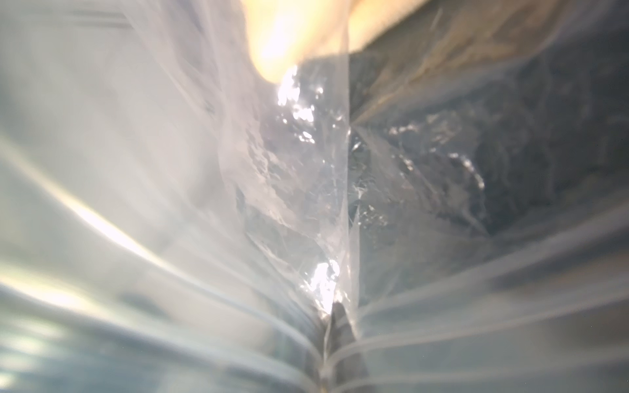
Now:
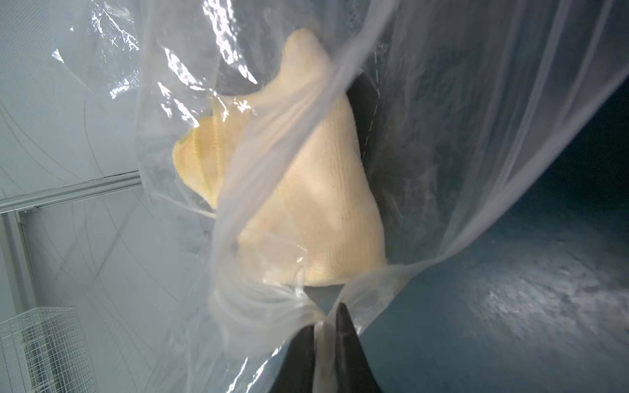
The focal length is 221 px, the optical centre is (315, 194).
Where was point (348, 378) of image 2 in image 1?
on the gripper
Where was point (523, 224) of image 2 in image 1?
moved
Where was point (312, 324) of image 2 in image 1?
moved
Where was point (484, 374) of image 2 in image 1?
out of view
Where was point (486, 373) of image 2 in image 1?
out of view
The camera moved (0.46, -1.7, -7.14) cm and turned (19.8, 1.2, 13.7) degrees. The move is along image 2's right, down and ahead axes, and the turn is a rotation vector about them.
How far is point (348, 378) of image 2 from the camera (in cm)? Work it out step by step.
Match in image 1: it moves with the camera, so can't triangulate
Depth by eye ≈ 6.0 cm
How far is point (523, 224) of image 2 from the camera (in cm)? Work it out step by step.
Match in image 1: it moved, so can't triangulate
Depth by eye ≈ 8.9 cm
